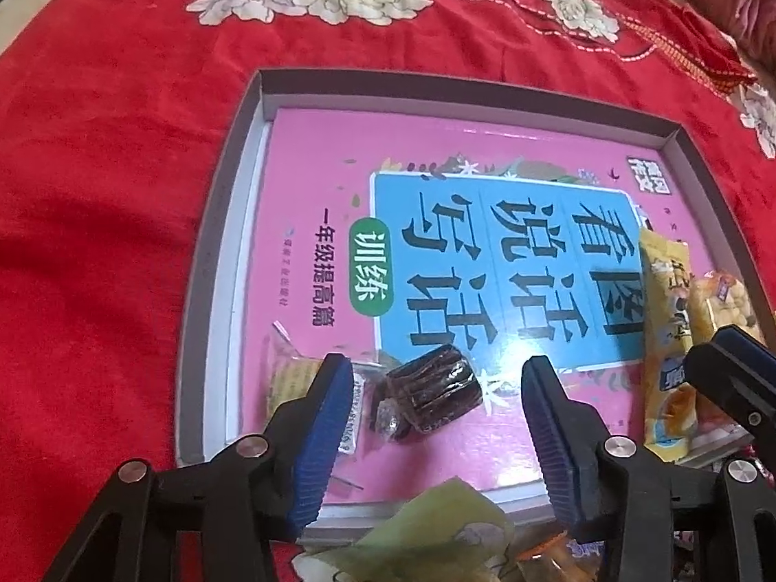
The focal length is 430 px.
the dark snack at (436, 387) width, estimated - 3.0 cm
